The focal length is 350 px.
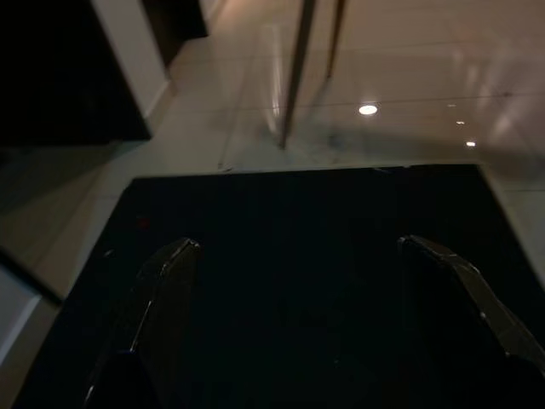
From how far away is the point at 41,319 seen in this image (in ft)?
2.78

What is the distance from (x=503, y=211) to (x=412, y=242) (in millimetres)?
1094

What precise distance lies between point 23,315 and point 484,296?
1007 millimetres

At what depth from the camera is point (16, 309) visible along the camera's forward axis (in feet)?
2.64

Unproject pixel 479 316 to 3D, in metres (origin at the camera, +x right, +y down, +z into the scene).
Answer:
(0.042, 0.024, 0.071)

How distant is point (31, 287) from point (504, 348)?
101.6 centimetres

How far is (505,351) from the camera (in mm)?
65

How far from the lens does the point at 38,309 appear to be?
0.84 metres

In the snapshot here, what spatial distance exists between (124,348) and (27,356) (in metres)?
0.98

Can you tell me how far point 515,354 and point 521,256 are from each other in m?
1.04

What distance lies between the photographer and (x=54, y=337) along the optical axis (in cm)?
85.2

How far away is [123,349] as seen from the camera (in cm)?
6.5

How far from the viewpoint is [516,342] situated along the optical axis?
65 mm

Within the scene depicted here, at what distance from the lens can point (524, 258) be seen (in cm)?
90.2

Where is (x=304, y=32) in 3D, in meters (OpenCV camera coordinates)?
(0.086, -0.504, 1.044)

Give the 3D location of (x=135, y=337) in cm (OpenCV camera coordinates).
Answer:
(-2.7, 2.7, 6.7)

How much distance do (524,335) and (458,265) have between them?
0.02 metres

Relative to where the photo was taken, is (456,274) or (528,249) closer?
(456,274)

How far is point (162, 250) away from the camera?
102 mm
